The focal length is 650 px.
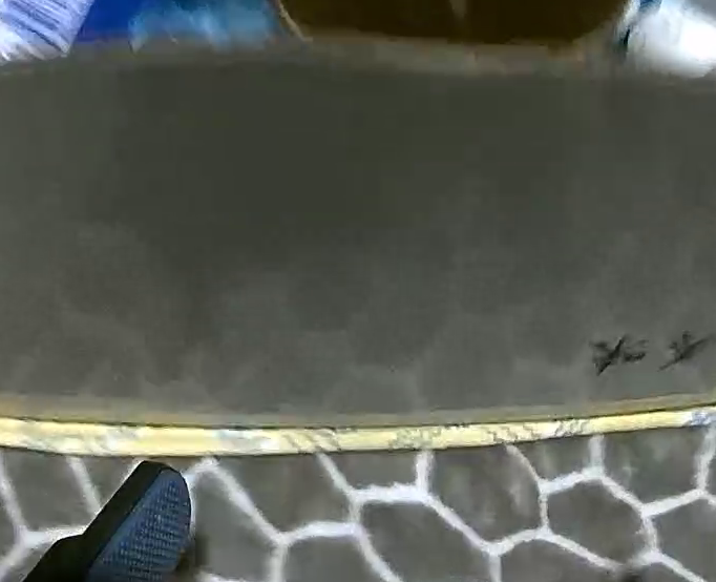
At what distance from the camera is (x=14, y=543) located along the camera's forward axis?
5.49 inches

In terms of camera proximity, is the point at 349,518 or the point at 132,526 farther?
the point at 349,518

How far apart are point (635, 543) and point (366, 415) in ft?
0.248

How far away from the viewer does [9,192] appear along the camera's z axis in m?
0.091

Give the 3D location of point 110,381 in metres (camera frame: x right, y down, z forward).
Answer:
(-0.058, 0.021, 0.141)

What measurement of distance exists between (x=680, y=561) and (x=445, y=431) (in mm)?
71

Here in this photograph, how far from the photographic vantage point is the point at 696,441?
0.159 m

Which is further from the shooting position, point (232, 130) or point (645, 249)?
point (645, 249)

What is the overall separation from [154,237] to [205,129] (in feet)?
0.083

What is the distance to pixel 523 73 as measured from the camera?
7.5cm

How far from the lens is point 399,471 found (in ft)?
0.512

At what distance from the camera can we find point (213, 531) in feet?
0.478

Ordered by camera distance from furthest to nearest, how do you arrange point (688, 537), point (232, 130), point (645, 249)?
point (688, 537), point (645, 249), point (232, 130)

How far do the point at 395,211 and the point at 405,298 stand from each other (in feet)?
0.078

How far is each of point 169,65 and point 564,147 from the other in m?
0.054

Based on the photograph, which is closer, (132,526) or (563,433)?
(132,526)

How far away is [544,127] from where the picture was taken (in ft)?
0.270

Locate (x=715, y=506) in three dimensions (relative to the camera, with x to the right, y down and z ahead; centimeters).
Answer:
(9.4, 5.9, 14.8)

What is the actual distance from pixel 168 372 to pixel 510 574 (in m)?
0.091

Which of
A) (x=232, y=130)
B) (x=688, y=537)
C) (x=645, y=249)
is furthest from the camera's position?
(x=688, y=537)

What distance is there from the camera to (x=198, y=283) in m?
0.111

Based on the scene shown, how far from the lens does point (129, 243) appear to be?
4.01 inches

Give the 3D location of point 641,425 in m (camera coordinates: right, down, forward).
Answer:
(0.077, 0.038, 0.163)
